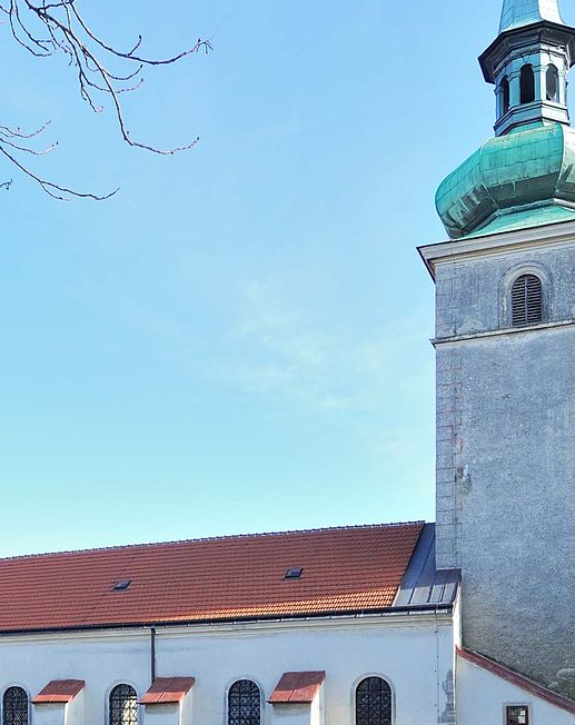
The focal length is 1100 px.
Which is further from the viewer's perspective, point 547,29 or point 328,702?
point 547,29

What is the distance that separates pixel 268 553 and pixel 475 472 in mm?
5441

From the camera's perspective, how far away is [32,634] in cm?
2560

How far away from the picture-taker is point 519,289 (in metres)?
24.9

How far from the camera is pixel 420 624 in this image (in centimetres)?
2231

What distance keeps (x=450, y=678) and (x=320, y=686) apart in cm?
265

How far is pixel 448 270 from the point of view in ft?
83.9

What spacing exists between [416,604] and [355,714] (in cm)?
251

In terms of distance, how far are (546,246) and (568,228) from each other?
635mm

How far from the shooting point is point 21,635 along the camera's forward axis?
84.5 ft

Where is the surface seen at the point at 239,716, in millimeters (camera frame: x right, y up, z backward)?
(-1017, -7423, -23464)

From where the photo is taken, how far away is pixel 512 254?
24.9 metres

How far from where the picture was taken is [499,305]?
24907mm

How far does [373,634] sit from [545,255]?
9036 millimetres

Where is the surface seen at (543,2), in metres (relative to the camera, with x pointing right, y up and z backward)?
(6.39, 9.00, -27.46)

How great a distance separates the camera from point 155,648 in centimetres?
2454

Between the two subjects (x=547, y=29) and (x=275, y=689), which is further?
(x=547, y=29)

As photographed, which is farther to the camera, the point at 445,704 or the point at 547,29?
the point at 547,29

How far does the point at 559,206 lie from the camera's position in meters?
25.4

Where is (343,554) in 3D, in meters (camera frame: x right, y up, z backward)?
(1.25, -4.34, -25.30)

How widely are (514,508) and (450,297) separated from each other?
16.5ft
